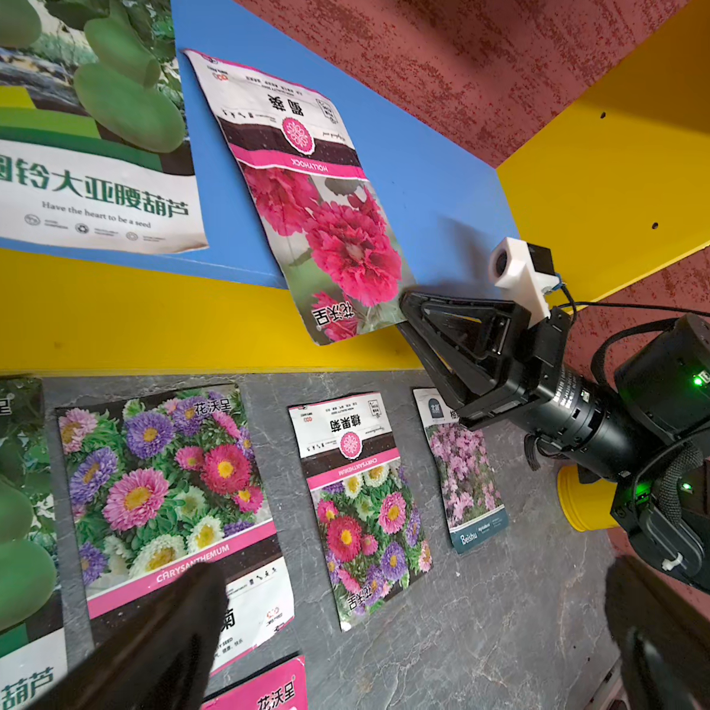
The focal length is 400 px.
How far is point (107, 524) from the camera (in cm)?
23.8
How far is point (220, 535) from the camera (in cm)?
27.8
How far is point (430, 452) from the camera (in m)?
0.451
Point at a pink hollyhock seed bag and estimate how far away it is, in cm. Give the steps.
Location: (325, 223)
Edges: (257, 71), (371, 330)
Size in the image = √((371 − 257)² + (330 − 71)²) = 283 px
Physical size ≈ 17.3 cm
Depth = focal length × physical size / size in the image = 400 × 17.3 / 283 = 24.5 cm
